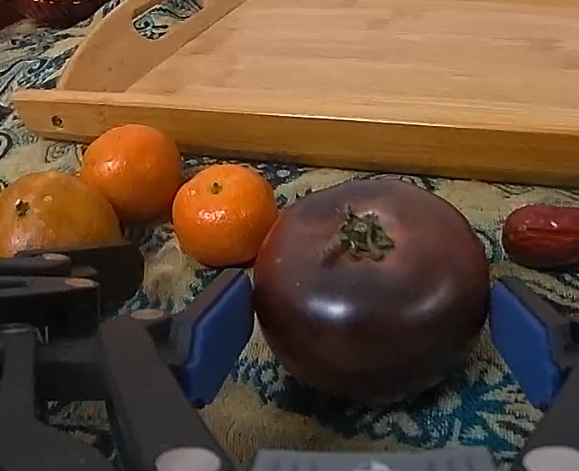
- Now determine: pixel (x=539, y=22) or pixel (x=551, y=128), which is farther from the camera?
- Pixel (x=539, y=22)
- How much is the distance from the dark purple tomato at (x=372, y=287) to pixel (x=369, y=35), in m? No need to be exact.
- 0.25 m
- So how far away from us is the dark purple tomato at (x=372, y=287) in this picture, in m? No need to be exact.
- 0.13 m
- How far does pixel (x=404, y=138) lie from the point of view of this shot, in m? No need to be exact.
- 0.23 m
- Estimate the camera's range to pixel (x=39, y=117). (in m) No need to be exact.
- 0.30 m
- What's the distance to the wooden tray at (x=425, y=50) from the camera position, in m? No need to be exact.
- 0.32 m
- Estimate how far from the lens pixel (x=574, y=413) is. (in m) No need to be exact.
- 0.07 m
